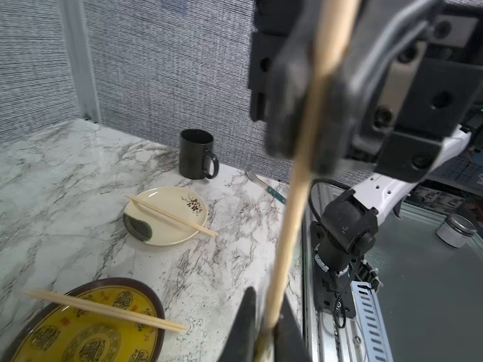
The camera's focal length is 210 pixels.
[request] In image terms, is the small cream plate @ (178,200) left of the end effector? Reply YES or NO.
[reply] YES.
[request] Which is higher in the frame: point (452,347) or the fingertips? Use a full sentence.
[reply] The fingertips are higher in the frame.
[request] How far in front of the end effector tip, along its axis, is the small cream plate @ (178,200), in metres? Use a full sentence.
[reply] Only counting the approach direction, the small cream plate @ (178,200) is forward of the fingertip plane by 0.321 metres.
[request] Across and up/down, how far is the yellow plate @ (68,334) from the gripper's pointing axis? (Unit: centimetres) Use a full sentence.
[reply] To line the gripper up with the yellow plate @ (68,334) in its own frame, it should move 22.3 centimetres to the left and 17.7 centimetres down.
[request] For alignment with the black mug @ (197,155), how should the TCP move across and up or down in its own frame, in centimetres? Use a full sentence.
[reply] Aligning the claw with the black mug @ (197,155) in the gripper's own frame takes 14.7 centimetres to the left and 9.7 centimetres down.
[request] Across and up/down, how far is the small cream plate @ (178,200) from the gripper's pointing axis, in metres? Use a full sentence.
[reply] The sideways and vertical offset from the gripper's axis to the small cream plate @ (178,200) is 0.175 metres to the left and 0.161 metres down.
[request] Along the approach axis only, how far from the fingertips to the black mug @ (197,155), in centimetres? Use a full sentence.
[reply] The gripper's remaining advance to be level with the black mug @ (197,155) is 40.1 centimetres.
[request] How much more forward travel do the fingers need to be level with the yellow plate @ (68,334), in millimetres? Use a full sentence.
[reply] The forward distance from the fingertips along the gripper's pointing direction to the yellow plate @ (68,334) is 79 millimetres.
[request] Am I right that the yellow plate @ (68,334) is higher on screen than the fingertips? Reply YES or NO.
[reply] NO.
